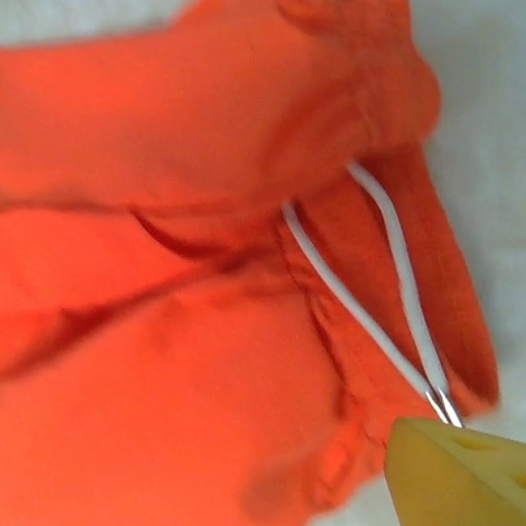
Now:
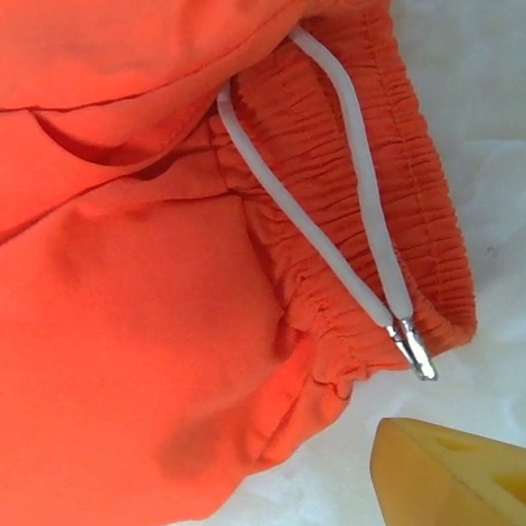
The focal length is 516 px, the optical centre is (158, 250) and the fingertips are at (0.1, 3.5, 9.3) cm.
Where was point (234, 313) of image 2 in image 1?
[302, 383]
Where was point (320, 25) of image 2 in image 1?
[367, 159]
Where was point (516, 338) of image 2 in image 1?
out of view
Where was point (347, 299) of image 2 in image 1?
[394, 372]
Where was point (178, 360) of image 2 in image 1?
[254, 421]
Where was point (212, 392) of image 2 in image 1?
[284, 446]
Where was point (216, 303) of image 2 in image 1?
[286, 375]
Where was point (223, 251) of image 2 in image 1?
[292, 333]
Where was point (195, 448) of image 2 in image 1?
[270, 493]
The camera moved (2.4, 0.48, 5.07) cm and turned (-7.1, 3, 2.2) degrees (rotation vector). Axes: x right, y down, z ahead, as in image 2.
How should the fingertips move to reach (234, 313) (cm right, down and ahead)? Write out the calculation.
In image 1: (302, 383)
Lens distortion: small
Without the rotation = (302, 383) rotated by (7.1, -3, -2.2) degrees = (274, 310)
Disparity in x = 274 − 234 = 40 px
Pixels from centre = 274 − 158 = 116 px
Depth = (focal length × move right − pixels from centre × move ahead) ÷ disparity = (516 × 2.4 − 116 × 5.07) ÷ 40 = (1238.4 − 588.12) ÷ 40 = 650.28 ÷ 40 = 16.3 cm
Right of the camera = (x − centre x) × depth ÷ focal length = (234 − 158) × 16.3 ÷ 516 = 2.4 cm
Down from the camera = (y − centre y) × depth ÷ focal length = (313 − 250) × 16.3 ÷ 516 = 2.0 cm
Offset = (right, down, depth) − fingertips = (2.4, 2.0, 16.3) − (0.1, 3.5, 9.3) = (2.3, -1.5, 7.0) cm
Between the fingers? no
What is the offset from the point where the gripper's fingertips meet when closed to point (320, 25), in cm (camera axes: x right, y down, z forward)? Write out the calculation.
In image 1: (367, 159)
Lens distortion: small
Without the rotation = (367, 159) rotated by (7.1, -3, -2.2) degrees = (337, 86)
Disparity in y = 86 − 25 = 61 px
Pixels from centre = 86 − 250 = -164 px
Depth = (focal length × move down − pixels from centre × move ahead) ÷ disparity = (516 × 0.48 − (-164) × 5.07) ÷ 61 = (247.68 − (-831.48)) ÷ 61 = 1079.16 ÷ 61 = 17.7 cm
Right of the camera = (x − centre x) × depth ÷ focal length = (320 − 158) × 17.7 ÷ 516 = 5.6 cm
Down from the camera = (y − centre y) × depth ÷ focal length = (25 − 250) × 17.7 ÷ 516 = -7.7 cm
Offset = (right, down, depth) − fingertips = (5.6, -7.7, 17.7) − (0.1, 3.5, 9.3) = (5.5, -11.2, 8.4) cm
Between the fingers? no
